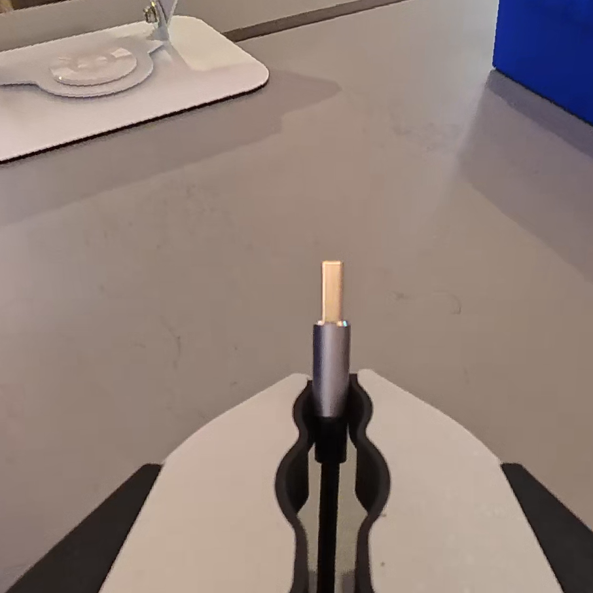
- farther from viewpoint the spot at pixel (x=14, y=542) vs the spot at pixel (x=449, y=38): The spot at pixel (x=449, y=38).
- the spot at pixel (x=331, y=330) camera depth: 110 mm.
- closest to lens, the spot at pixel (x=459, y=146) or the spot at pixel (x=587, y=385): The spot at pixel (x=587, y=385).
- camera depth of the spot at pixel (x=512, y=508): 77 mm.
